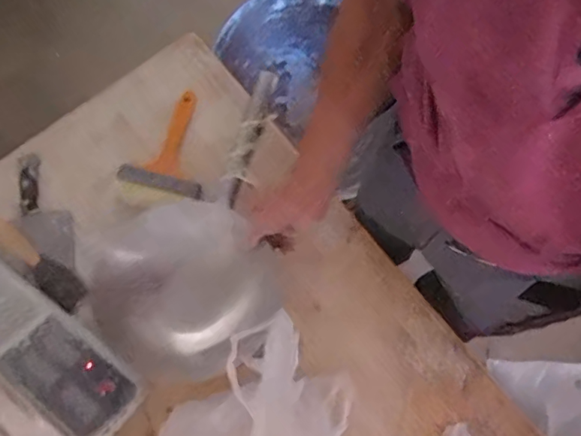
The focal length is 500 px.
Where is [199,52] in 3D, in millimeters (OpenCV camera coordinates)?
(-153, -277, 836)

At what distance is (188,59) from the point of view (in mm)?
825

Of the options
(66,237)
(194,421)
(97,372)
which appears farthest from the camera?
(66,237)

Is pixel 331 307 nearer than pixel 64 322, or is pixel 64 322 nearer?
pixel 64 322

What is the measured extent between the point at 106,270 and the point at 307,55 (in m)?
0.779

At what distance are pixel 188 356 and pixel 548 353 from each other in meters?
1.085

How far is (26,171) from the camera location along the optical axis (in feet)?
2.498

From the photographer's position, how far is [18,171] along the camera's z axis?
0.786m

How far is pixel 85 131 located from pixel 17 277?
24.2 cm

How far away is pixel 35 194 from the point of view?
30.06 inches

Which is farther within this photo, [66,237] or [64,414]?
[66,237]

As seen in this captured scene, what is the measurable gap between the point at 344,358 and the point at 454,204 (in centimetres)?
38.5

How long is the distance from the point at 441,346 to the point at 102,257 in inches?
19.91

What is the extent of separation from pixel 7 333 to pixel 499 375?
120.4cm

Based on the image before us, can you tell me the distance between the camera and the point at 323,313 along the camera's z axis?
770mm

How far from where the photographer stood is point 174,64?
819mm

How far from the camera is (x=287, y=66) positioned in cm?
121.4

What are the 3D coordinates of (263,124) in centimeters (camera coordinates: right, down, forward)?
(-3.9, -13.6, 72.1)

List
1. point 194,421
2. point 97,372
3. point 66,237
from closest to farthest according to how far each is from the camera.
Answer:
1. point 194,421
2. point 97,372
3. point 66,237

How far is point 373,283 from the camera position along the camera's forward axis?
0.780 metres

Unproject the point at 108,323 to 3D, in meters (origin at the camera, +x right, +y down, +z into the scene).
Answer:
(-0.247, 0.143, 0.674)

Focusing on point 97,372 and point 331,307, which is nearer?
point 97,372

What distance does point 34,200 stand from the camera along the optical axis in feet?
2.499
